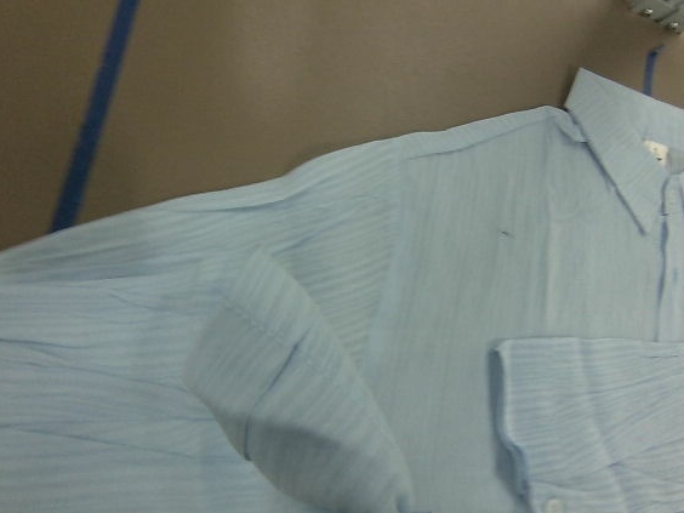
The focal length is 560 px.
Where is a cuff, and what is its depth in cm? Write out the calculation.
Location: (324, 433)
Edges: (244, 456), (359, 373)
Apparent size = sqrt((359 - 244)**2 + (456 - 373)**2) = 142 px
Physical size ~ 5.1 cm
Depth = focal length * physical size / apparent size = 560 * 5.1 / 142 = 20.1 cm
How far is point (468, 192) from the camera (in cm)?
37.5
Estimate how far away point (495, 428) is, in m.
0.351
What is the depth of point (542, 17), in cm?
43.4
